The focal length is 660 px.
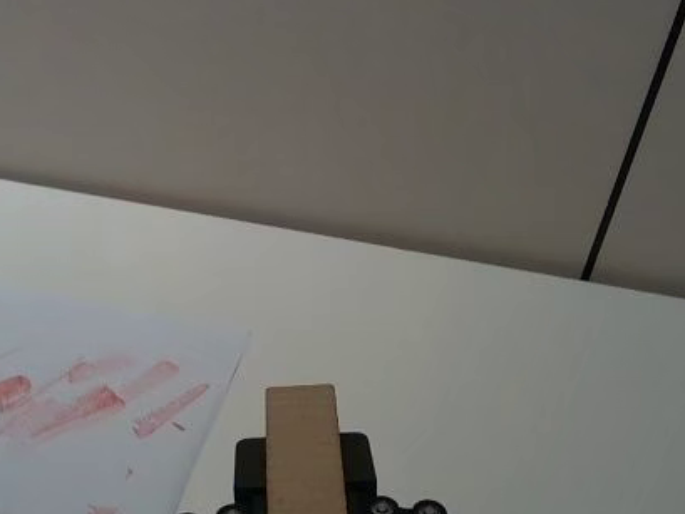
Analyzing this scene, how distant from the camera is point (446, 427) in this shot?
1.001ft

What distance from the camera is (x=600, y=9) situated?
287 mm

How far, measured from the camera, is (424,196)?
0.374 meters

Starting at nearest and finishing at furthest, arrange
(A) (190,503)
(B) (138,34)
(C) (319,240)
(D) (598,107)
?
(A) (190,503) → (D) (598,107) → (B) (138,34) → (C) (319,240)

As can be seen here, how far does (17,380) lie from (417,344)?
0.203 m

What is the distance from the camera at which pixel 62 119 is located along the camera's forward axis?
1.333 ft

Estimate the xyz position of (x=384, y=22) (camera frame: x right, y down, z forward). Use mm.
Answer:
(19, -109, 314)

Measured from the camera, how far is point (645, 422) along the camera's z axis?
308mm

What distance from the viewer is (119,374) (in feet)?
1.052

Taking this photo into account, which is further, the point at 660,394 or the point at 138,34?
the point at 138,34

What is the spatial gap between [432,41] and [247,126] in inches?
4.56

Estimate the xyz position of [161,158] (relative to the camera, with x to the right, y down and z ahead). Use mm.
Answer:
(-113, -61, 406)

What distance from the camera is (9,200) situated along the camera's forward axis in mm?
411

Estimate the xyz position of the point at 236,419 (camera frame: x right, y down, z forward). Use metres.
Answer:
(-0.050, 0.077, 0.305)

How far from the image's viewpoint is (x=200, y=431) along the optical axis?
0.982 ft

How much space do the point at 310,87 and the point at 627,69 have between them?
148 millimetres

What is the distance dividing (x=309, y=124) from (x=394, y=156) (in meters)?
0.049

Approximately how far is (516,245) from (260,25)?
182mm

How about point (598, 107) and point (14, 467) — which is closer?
point (14, 467)

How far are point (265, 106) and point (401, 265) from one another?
116mm

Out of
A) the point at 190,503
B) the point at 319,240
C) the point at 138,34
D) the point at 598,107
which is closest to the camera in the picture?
the point at 190,503

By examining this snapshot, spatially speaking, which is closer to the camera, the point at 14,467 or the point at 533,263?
the point at 14,467

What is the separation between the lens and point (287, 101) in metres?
0.356
